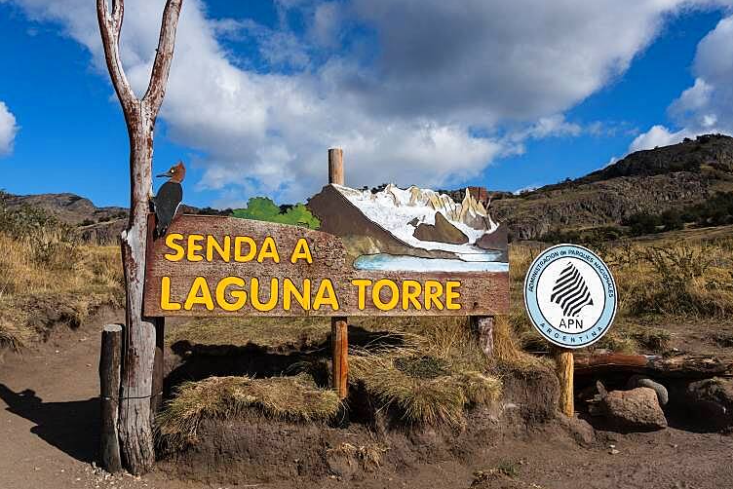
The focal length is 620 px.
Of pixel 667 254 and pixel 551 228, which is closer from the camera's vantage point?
pixel 667 254

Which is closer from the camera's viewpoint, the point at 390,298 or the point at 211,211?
the point at 390,298

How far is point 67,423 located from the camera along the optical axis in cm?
727

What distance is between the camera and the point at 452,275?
700 centimetres

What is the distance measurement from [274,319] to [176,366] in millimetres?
3119

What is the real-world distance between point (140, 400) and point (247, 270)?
1544 millimetres

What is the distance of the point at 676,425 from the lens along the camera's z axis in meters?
7.00

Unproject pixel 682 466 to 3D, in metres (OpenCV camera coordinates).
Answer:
(2.64, 1.85, 5.16)

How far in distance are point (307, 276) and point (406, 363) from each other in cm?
142

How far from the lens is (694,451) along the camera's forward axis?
5.97m

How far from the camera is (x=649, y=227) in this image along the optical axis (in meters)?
39.0

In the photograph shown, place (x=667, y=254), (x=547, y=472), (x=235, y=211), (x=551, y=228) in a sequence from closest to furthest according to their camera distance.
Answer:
1. (x=547, y=472)
2. (x=235, y=211)
3. (x=667, y=254)
4. (x=551, y=228)

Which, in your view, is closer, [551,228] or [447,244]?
[447,244]

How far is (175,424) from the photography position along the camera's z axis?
5.89 metres

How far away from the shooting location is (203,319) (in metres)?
11.7

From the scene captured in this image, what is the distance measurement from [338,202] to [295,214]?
0.48m

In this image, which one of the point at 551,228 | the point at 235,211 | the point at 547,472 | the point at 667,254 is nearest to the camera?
the point at 547,472

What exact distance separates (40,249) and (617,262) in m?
13.7

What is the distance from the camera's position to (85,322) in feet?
37.3

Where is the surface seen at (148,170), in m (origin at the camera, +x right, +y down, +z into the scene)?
(-2.12, -0.72, 6.11)

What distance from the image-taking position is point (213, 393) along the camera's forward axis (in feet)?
19.9

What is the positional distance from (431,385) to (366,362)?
35.7 inches

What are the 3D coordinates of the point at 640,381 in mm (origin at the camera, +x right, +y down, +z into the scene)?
(3240, 1615, 7279)
